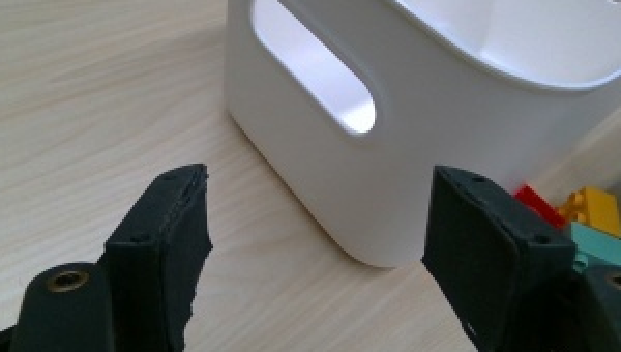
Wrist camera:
Between pixel 274,94 and pixel 143,79, the one closer to the camera is pixel 274,94.
The actual distance between the bin near 423,137 and pixel 143,79 is close to 0.213 m.
The z-distance from the camera to the bin near 423,137 is 0.164 m.
A straight line from pixel 274,94 to pixel 439,119 would be 0.098 m long.
The vector from pixel 110,150 to pixel 116,40 has a length of 0.103 m.
The estimated distance from pixel 268,30 to pixel 557,85 is 0.191 m.
Comparing pixel 557,85 with pixel 268,30, the nearer to the camera is pixel 557,85.
The depth at pixel 439,119 is 0.155 m.
